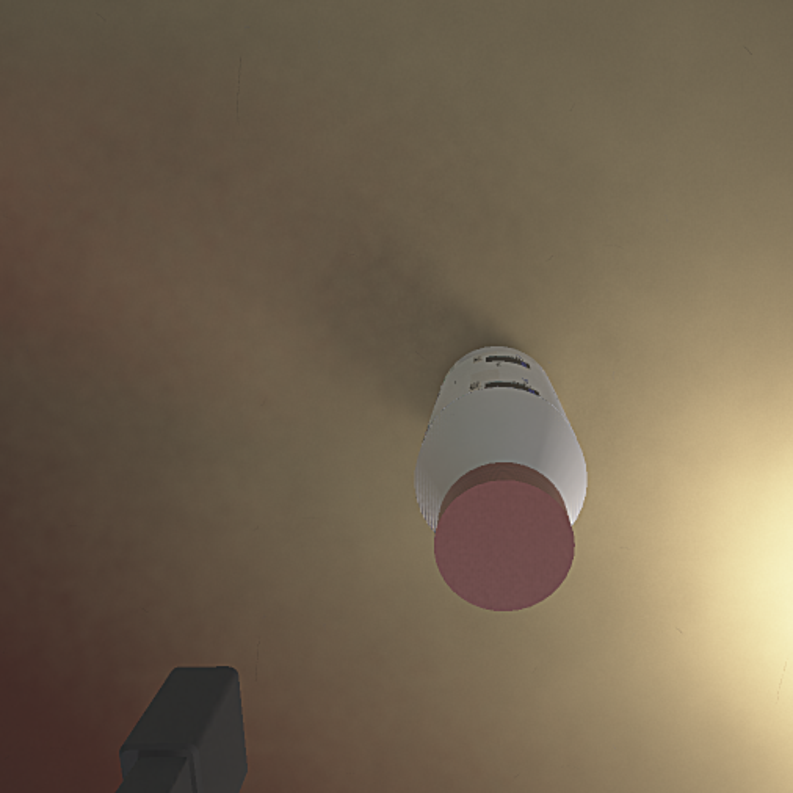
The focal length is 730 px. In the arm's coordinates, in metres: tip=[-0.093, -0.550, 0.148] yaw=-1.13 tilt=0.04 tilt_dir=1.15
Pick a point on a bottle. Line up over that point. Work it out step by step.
Bottle: pixel (502, 500)
Spot straight below the gripper: (522, 558)
Offset right in the image ≈ -0.005 m
Offset up in the image ≈ 0.013 m
Image right, in the arm's axes = (cos(yaw), sin(yaw)) = (cos(-1.13), sin(-1.13)) = (0.427, -0.904)
Image up, in the arm's axes = (-sin(yaw), cos(yaw)) = (0.904, 0.427)
Move = offset right · image right + offset up · image up = -0.005 · (0.427, -0.904) + 0.013 · (0.904, 0.427) = (0.010, 0.010) m
Target = tip + move = (-0.093, -0.550) + (0.010, 0.010) = (-0.083, -0.540) m
Length of the move = √(0.010² + 0.010²) = 0.014 m
Already lined up (within 0.02 m)? 0.014 < 0.02, so yes
